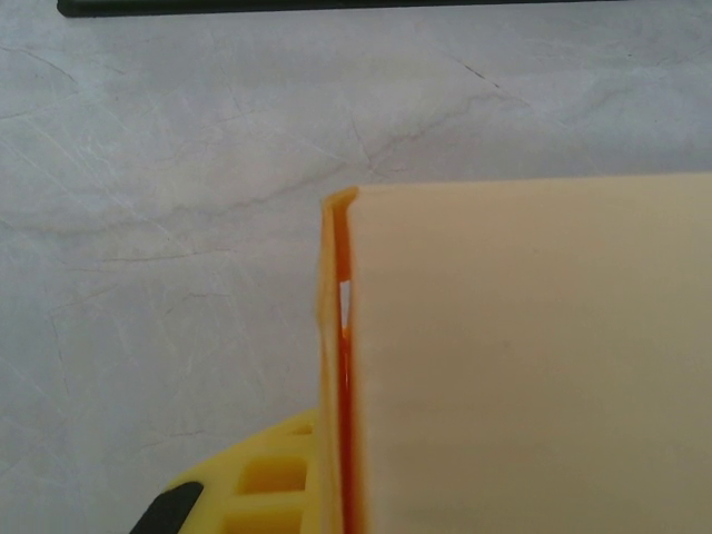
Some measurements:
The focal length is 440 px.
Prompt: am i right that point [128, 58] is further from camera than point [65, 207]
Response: Yes.

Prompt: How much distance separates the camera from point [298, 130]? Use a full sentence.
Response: Point [298, 130] has a depth from the camera of 16.7 centimetres.

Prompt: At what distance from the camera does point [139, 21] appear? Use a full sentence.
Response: From the viewpoint of this photo, point [139, 21] is 18.1 centimetres away.

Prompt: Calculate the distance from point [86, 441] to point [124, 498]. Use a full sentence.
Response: Point [124, 498] lies at a distance from point [86, 441] of about 1.9 centimetres.

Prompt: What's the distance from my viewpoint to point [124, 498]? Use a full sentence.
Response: The camera is separated from point [124, 498] by 11.6 centimetres.

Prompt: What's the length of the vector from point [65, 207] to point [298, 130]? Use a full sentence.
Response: The distance separating point [65, 207] and point [298, 130] is roughly 8.6 centimetres.

